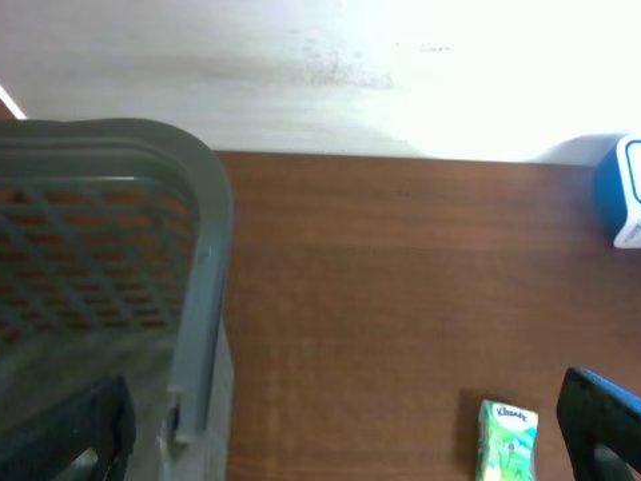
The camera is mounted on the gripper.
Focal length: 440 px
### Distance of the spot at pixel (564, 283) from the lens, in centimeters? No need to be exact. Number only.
51

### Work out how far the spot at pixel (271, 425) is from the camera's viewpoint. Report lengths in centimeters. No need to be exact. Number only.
43

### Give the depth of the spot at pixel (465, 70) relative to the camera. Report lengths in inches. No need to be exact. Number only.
19

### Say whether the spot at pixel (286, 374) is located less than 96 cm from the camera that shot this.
yes

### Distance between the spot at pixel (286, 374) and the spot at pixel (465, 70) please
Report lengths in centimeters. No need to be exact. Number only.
40

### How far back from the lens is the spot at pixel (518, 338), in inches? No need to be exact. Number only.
19

